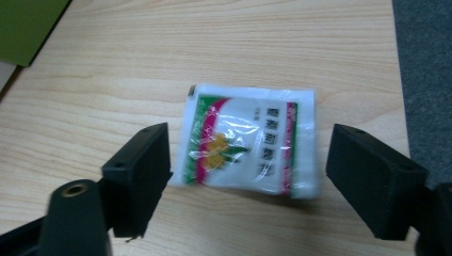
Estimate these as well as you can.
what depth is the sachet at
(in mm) 132 millimetres
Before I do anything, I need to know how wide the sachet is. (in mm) 82 millimetres
